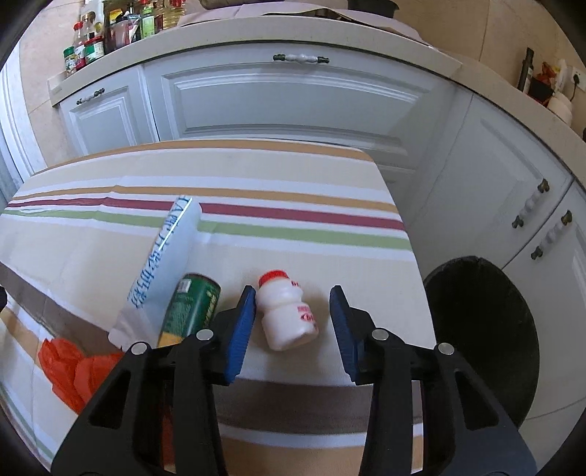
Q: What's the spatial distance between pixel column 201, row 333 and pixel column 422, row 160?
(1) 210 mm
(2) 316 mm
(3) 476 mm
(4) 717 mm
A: (4)
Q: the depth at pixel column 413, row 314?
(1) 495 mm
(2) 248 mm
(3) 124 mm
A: (3)
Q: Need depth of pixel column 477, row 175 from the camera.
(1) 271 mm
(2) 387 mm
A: (2)
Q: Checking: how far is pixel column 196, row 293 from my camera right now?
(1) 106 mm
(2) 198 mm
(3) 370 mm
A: (1)
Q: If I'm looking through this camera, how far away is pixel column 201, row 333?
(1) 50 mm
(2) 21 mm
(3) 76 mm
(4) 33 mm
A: (3)
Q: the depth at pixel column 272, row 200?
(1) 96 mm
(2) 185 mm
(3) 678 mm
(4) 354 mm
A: (2)
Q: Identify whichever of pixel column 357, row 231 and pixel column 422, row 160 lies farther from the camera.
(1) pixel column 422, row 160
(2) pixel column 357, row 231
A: (1)
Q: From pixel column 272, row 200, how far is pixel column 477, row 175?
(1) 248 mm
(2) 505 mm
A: (2)
